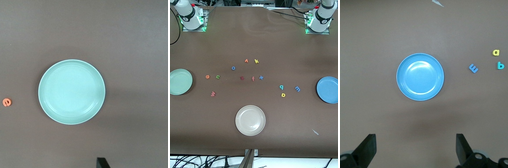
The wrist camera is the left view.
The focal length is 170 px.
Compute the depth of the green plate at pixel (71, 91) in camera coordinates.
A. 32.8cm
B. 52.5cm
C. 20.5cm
B
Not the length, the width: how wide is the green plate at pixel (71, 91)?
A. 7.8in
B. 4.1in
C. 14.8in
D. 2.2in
A
